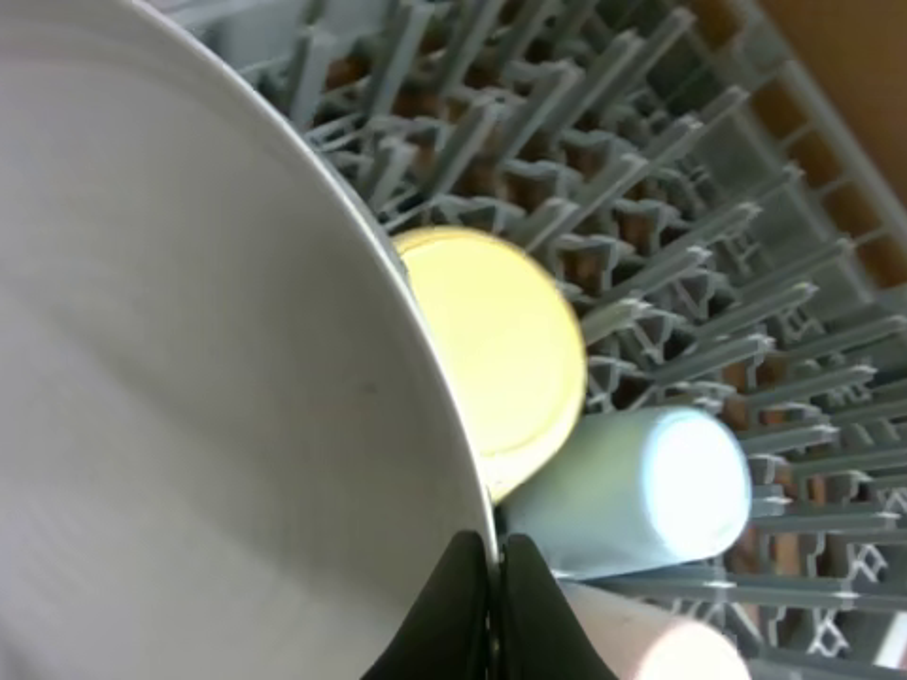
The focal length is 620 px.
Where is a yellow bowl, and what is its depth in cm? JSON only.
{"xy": [505, 359], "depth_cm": 22.8}
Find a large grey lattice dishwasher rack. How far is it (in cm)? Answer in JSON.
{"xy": [798, 246], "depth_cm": 41.8}
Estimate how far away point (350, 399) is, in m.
0.115
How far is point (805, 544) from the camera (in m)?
0.380
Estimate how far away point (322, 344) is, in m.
0.112
